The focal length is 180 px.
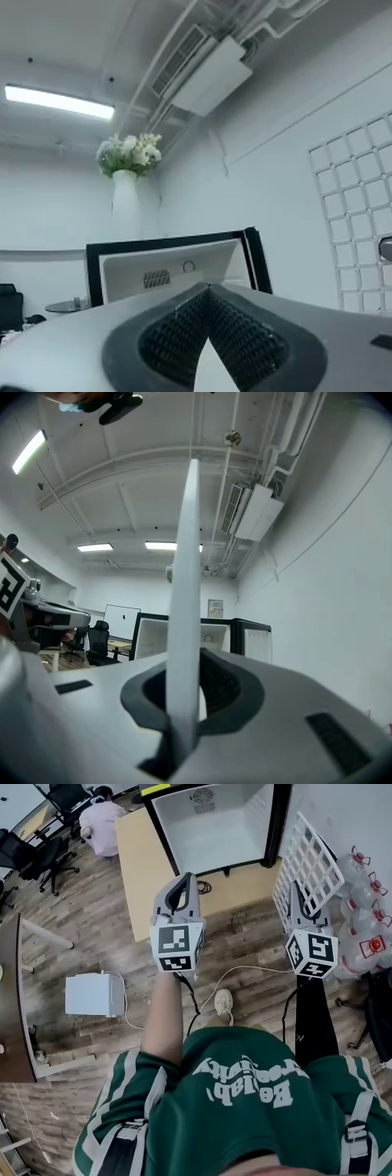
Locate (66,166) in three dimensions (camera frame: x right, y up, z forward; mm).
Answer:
(-2158, 485, 2758)

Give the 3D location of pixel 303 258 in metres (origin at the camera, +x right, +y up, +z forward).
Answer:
(0.943, -0.556, 1.439)

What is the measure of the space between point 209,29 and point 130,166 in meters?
1.728

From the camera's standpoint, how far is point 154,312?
0.075 meters

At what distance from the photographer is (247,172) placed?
78.93 inches

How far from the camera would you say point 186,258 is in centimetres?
63.9

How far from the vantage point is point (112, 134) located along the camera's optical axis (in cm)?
281.1

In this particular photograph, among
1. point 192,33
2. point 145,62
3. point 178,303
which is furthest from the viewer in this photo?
point 145,62

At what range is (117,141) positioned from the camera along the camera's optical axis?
1.853ft

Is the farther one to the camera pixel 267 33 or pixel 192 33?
pixel 267 33

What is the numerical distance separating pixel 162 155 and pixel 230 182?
1.727 m

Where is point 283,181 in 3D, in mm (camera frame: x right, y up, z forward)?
(833, 141, 1664)

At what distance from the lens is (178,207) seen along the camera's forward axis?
2.994 meters

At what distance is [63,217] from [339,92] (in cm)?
374.0

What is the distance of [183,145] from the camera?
3.049 m

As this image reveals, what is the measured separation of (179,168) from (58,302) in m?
2.738

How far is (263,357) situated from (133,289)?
1.770 feet

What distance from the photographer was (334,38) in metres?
1.202

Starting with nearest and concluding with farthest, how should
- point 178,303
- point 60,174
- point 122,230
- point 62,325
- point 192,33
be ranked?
point 62,325 < point 178,303 < point 122,230 < point 192,33 < point 60,174

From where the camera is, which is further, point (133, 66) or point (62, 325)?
point (133, 66)

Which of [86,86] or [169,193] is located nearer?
[86,86]

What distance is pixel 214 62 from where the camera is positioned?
1.567 meters

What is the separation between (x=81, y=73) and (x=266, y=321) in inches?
111.87
